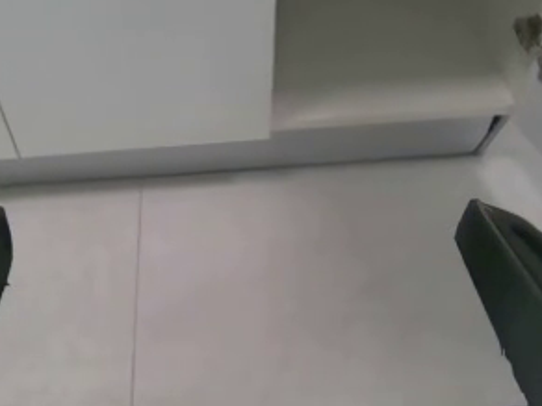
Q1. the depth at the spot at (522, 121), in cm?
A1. 94.7 centimetres

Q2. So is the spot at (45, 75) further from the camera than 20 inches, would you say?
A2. Yes

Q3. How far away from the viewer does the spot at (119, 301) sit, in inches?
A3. 33.3 inches

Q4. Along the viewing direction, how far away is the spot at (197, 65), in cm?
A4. 82.8 centimetres

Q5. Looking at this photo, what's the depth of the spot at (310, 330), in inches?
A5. 32.6 inches

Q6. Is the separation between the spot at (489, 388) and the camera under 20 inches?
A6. No

